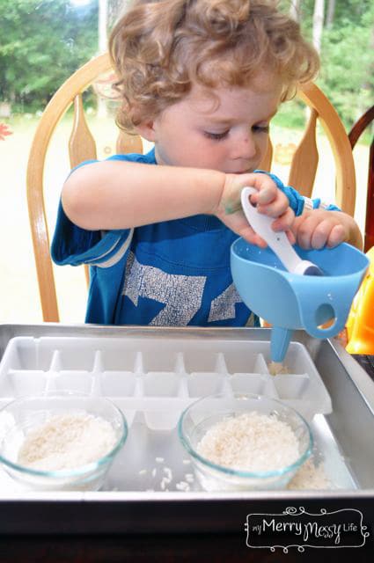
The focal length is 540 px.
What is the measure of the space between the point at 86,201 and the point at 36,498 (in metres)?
0.42

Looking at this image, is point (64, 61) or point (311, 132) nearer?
point (311, 132)

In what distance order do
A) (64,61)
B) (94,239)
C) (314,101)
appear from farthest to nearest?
(64,61) > (314,101) > (94,239)

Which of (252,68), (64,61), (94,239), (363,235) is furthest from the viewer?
(64,61)

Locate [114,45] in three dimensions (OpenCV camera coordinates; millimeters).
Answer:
(-119, -391, 893)

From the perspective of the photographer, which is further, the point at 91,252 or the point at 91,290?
the point at 91,290

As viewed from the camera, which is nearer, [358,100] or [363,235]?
[363,235]

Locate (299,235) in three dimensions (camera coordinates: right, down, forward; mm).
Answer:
(152, -62, 726)

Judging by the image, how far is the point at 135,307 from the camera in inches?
39.7

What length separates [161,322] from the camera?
3.30 feet

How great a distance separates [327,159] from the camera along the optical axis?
105 inches

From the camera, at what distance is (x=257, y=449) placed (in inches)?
22.9

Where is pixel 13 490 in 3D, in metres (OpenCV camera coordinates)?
(-0.17, 0.21, 0.54)

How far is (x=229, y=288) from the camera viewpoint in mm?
1026

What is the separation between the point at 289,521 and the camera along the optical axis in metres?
0.48

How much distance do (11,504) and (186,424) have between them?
0.20 m

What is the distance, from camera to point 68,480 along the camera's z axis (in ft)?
1.65

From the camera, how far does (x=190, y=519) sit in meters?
0.47

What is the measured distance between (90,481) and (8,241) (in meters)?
2.49

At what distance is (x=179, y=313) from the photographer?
3.28ft

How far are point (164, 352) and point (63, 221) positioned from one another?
261 millimetres

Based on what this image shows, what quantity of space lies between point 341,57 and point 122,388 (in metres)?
2.19

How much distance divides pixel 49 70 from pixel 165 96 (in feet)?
4.77
